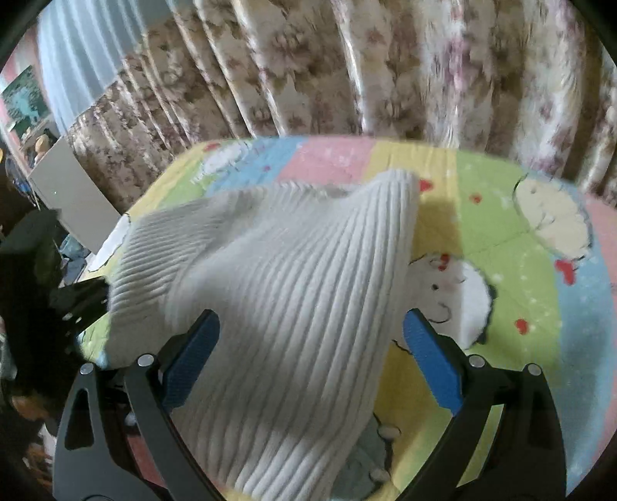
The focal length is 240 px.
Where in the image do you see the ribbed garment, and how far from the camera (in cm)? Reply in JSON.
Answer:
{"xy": [278, 270], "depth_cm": 14.8}

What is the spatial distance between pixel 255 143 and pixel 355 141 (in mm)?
188

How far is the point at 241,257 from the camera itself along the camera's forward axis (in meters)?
0.165

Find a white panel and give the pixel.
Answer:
[73,185]

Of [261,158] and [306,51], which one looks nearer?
[261,158]

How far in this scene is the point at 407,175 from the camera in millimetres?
182

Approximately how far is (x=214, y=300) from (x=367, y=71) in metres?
0.495

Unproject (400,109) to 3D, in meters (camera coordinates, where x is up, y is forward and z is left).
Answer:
(0.321, 0.461, -0.213)

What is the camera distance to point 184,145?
2.470ft

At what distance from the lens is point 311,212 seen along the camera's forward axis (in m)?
0.199

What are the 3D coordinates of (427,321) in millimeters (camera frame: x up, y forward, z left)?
(-33, 92, -52)

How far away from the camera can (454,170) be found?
244mm

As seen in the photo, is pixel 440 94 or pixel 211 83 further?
pixel 211 83

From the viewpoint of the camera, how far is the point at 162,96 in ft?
1.870

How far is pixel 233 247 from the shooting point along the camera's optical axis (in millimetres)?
177

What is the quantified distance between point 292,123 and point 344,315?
1.781 ft

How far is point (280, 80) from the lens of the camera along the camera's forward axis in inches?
17.44

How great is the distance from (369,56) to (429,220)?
15.10 inches

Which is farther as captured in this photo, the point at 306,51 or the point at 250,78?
the point at 250,78
